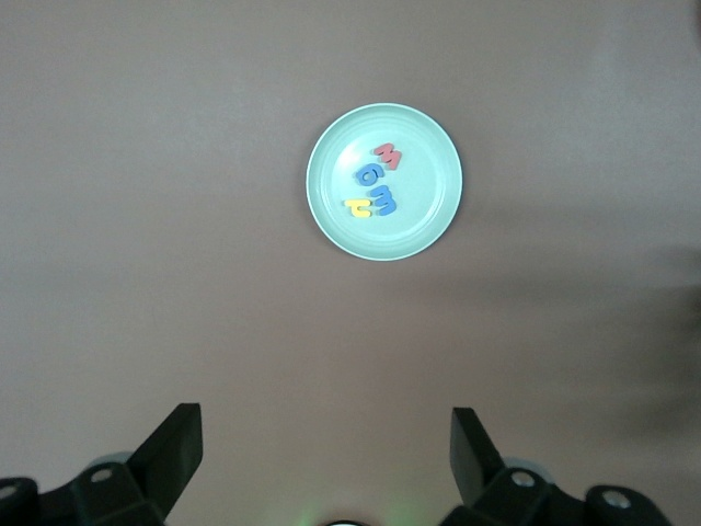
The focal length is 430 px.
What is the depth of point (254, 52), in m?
0.54
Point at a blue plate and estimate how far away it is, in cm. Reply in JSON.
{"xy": [383, 170], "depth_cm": 56.0}
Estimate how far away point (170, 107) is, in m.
0.56
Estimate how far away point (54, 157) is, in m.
0.58
